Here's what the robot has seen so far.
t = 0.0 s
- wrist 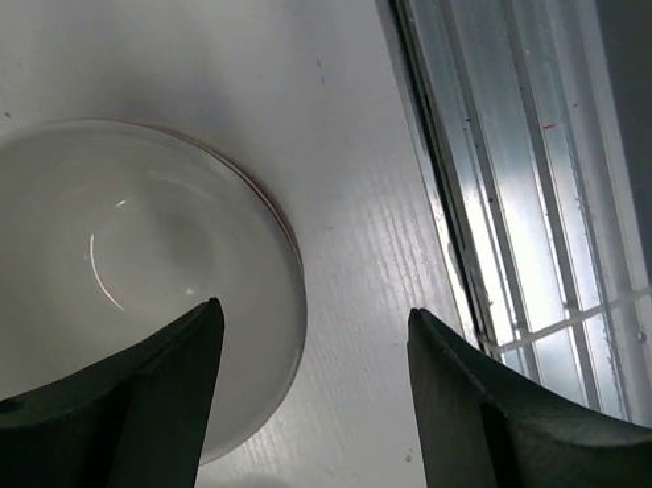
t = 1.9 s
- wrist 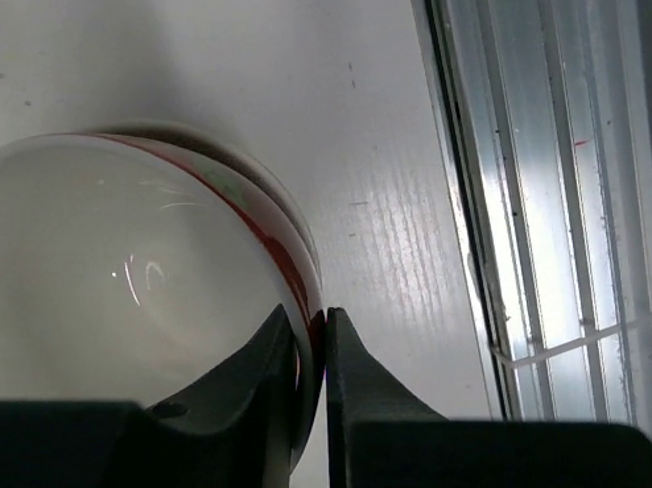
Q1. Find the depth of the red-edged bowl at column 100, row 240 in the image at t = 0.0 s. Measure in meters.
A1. ~0.236 meters

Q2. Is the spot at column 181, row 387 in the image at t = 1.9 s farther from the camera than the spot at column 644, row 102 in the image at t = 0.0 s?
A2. no

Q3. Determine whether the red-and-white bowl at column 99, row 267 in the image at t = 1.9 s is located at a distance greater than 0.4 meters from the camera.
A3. no

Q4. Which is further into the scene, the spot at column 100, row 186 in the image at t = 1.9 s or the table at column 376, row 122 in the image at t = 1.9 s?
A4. the table at column 376, row 122 in the image at t = 1.9 s

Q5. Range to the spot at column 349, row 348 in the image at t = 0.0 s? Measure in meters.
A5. ~0.256 meters

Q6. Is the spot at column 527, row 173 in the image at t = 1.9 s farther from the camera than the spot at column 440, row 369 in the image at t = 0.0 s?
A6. yes

